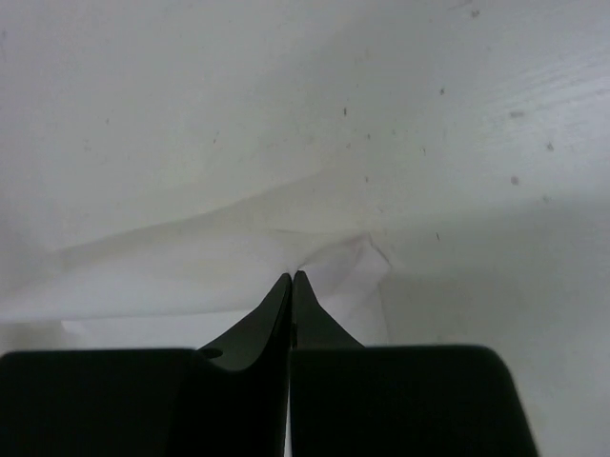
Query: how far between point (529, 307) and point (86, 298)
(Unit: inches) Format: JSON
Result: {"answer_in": 15.6}
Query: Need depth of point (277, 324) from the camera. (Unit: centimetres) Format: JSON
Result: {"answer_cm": 9.5}
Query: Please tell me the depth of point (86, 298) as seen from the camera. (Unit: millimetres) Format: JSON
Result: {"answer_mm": 387}
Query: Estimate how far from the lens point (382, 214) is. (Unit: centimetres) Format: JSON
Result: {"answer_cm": 20.8}
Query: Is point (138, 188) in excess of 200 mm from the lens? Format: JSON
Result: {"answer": true}
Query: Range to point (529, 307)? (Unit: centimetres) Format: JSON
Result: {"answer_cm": 17.5}
